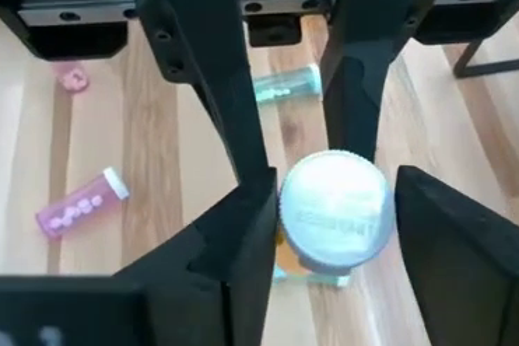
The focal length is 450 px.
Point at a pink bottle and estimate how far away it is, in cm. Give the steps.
Location: (101, 192)
Opposite edges: (42, 230), (121, 180)
Apparent size = √((121 - 42)² + (230 - 180)²) = 93 px
Actual size ≈ 6.8 cm
Depth = focal length · actual size / apparent size = 450 · 6.8 / 93 = 32.9 cm
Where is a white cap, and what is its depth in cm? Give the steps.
Location: (337, 209)
Opposite edges: (305, 157), (366, 260)
Apparent size = √((366 - 305)² + (260 - 157)²) = 120 px
Actual size ≈ 2.5 cm
Depth = focal length · actual size / apparent size = 450 · 2.5 / 120 = 9.4 cm
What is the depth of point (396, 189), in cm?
10.2
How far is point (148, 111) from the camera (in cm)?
39.5
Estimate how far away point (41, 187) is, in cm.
35.5
